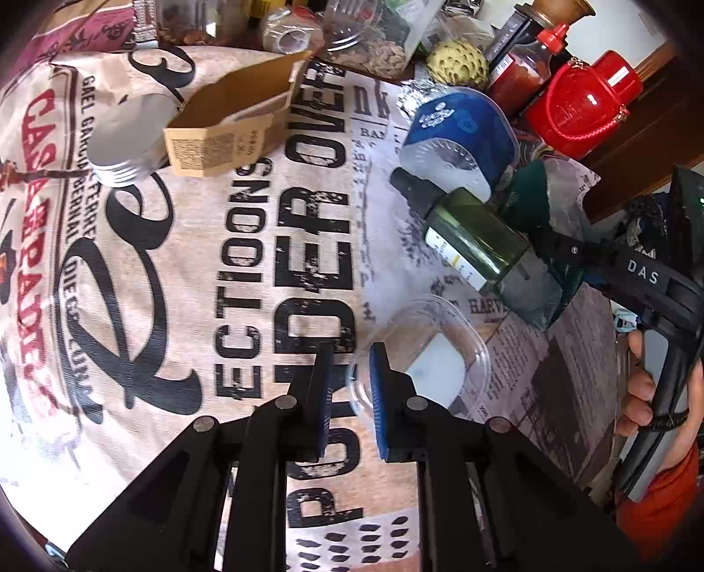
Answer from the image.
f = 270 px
> what depth is the open cardboard box at
Give it in centimetres.
I'd estimate 10.6 cm.
> Estimate the camera's range to the point at (x=411, y=426). Give it in centimetres.
7.1 cm from the camera.
> Not the pixel distance, the real one: how far is the printed tablecloth at pixel (x=247, y=246) from the point at (x=364, y=447) (centimetres)?
Close to 11.7 cm.
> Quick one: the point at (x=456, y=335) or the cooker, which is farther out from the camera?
This photo doesn't show any cooker.
> Distance from the point at (x=421, y=308) to the tipped blue paper cup at pixel (x=462, y=128) (centimetres)?
Just about 10.3 cm.
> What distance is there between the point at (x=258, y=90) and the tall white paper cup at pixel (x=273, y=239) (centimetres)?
I can't spot any tall white paper cup.
> What's the depth of the green bottle in this frame (centimetres)?
Its depth is about 12.2 cm.
